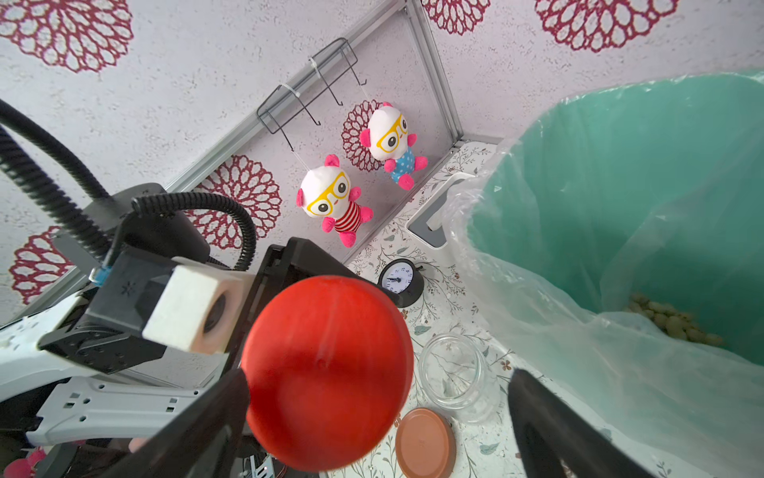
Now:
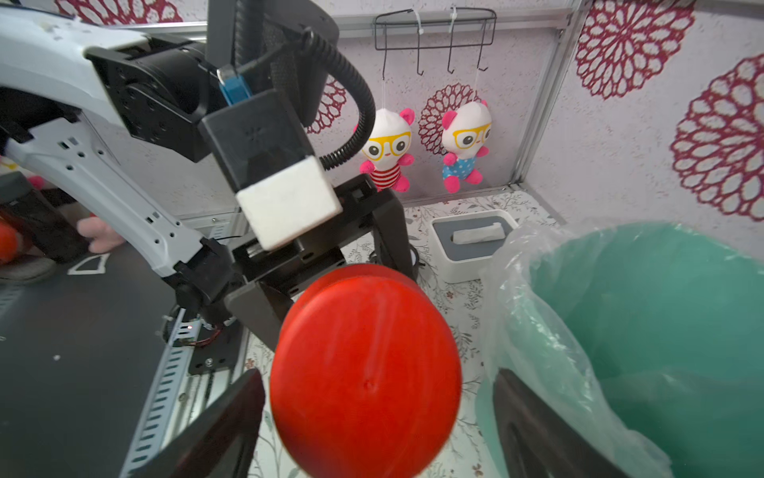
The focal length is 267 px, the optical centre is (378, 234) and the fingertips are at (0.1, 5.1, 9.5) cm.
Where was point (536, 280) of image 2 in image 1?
[480, 231]
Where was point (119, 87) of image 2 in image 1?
[75, 351]
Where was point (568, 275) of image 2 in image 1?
[511, 202]
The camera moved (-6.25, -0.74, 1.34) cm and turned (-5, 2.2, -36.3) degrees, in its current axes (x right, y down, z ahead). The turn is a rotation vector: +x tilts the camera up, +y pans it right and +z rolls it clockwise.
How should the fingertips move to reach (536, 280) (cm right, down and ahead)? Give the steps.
Same point in image 1: (480, 231)
Lens distortion: small
With the camera's turn undone = (480, 231) rotated by (5, -2.2, 36.3) degrees = (458, 266)
Shift in x = 458 - 536 = -78 px
Pixels from centre = 458 - 378 = 80 px
Depth = (focal length × move right - pixels from centre × move ahead) / shift = (267 × (-6.25) - 80 × 1.34) / (-78) = (-1668.75 - 107.2) / (-78) = -1775.95 / (-78) = 22.8 cm
Right of the camera ≈ 13.5 cm
Down from the camera ≈ 3.7 cm
Offset = (right, down, depth) - fingertips = (13.5, 3.7, 22.8) - (0.1, 5.1, 9.5) = (13.4, -1.4, 13.3) cm
Would the fingertips close on that exact spot? no
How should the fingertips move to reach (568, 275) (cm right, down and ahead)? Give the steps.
Same point in image 1: (511, 202)
Lens distortion: small
With the camera's turn undone = (511, 202) rotated by (5, -2.2, 36.3) degrees = (499, 261)
Shift in x = 499 - 568 = -69 px
Pixels from centre = 499 - 378 = 121 px
Depth = (focal length × move right - pixels from centre × move ahead) / shift = (267 × (-6.25) - 121 × 1.34) / (-69) = (-1668.75 - 162.14) / (-69) = -1830.89 / (-69) = 26.5 cm
Right of the camera ≈ 18.9 cm
Down from the camera ≈ 3.9 cm
Offset = (right, down, depth) - fingertips = (18.9, 3.9, 26.5) - (0.1, 5.1, 9.5) = (18.8, -1.2, 17.0) cm
Would the fingertips close on that exact spot? no
